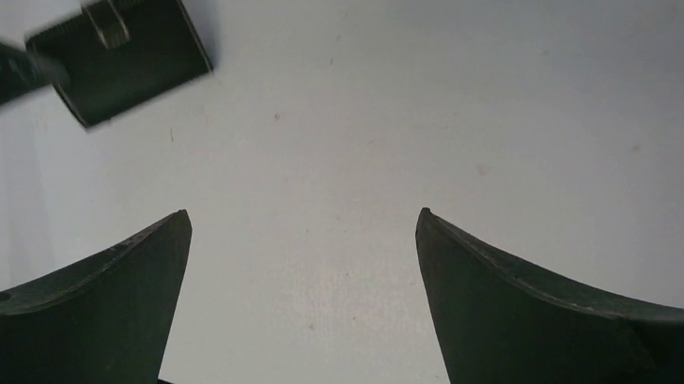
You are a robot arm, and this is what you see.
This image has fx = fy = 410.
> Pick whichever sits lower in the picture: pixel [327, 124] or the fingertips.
The fingertips are lower in the picture.
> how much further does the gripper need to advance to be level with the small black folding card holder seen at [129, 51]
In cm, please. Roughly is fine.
16 centimetres or so.
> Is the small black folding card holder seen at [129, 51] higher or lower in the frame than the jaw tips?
The small black folding card holder seen at [129, 51] is higher in the frame.
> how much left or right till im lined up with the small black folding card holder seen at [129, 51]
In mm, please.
Roughly 121 millimetres to the left.
